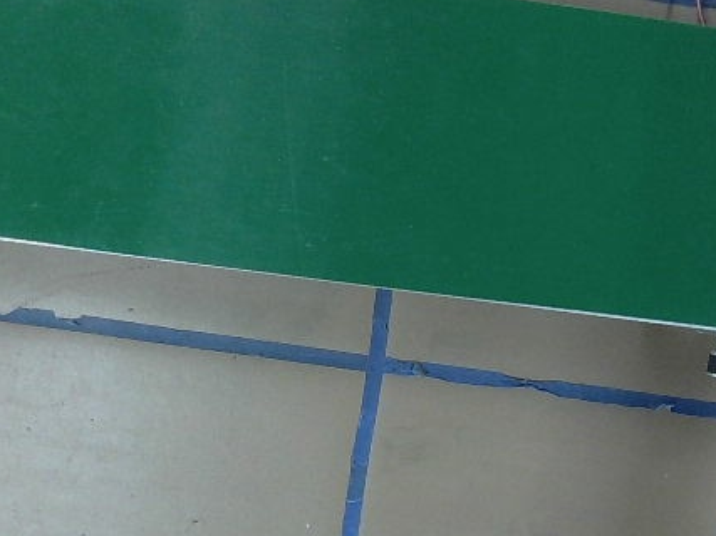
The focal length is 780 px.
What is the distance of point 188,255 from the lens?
39.0cm

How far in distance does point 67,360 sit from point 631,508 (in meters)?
0.352

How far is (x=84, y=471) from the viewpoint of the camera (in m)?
0.468

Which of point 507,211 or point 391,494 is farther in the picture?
point 391,494

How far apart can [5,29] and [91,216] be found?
0.099 m

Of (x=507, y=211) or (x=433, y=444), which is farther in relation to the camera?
(x=433, y=444)

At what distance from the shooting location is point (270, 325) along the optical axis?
1.526ft

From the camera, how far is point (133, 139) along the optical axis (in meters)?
0.392

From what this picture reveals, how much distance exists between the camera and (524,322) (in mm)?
464

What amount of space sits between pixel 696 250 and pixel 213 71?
25.6 centimetres

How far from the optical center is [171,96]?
0.392 metres

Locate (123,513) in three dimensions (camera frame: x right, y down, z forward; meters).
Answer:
(-0.142, 0.148, 0.468)

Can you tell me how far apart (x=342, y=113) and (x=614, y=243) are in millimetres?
150

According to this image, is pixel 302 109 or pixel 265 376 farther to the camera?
pixel 265 376

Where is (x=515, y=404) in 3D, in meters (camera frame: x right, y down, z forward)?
(0.095, 0.083, 0.465)

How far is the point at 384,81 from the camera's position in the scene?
391mm

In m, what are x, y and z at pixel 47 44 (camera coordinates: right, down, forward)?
(-0.150, -0.108, 0.393)

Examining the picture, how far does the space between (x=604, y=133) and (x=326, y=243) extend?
14.9 centimetres

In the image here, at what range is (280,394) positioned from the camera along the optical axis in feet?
1.528

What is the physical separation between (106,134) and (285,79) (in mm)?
92

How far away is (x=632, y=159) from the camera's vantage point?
38.9 centimetres
